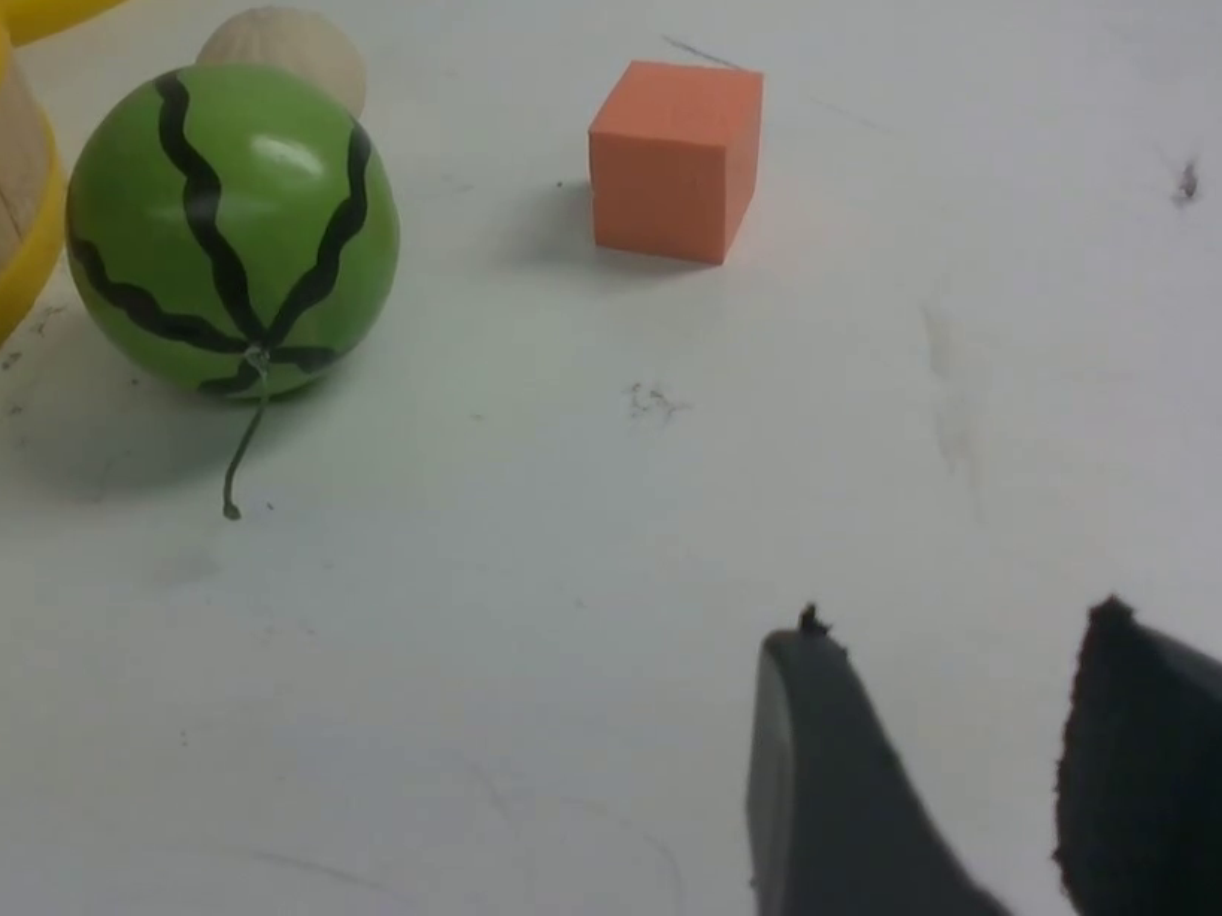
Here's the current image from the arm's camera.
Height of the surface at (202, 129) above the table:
71 millimetres
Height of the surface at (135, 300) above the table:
45 millimetres
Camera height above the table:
213 millimetres
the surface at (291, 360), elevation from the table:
22 millimetres
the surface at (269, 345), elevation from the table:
29 millimetres
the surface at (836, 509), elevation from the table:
0 millimetres
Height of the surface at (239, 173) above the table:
64 millimetres
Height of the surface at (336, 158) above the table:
57 millimetres
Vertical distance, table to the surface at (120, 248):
56 millimetres
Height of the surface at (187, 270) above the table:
51 millimetres
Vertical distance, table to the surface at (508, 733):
0 millimetres
